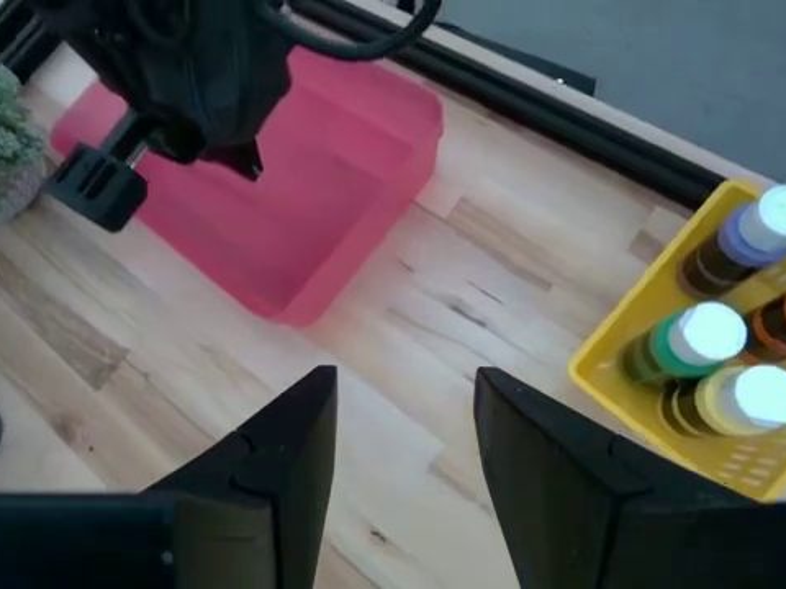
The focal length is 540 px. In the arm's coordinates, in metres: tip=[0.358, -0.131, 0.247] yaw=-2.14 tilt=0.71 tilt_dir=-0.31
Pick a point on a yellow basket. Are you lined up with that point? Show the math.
Yellow basket: at (609, 364)
Where the gripper would land, going straight down: (459, 452)
Error right in the image: about 0.096 m
Error up in the image: about 0.052 m
Image right, in the arm's axes = (cos(yaw), sin(yaw)) = (cos(-2.14), sin(-2.14)) = (-0.539, -0.842)
Image up, in the arm's axes = (-sin(yaw), cos(yaw)) = (0.842, -0.539)
Move = error right * image right + error up * image up = 0.096 * (-0.539, -0.842) + 0.052 * (0.842, -0.539) = (-0.008, -0.109) m
Target = tip + move = (0.358, -0.131) + (-0.008, -0.109) = (0.350, -0.240) m
Distance to move = sqrt((-0.008)^2 + (-0.109)^2) = 0.109 m
Lined up (within 0.02 m)? 0.109 >= 0.02, so no
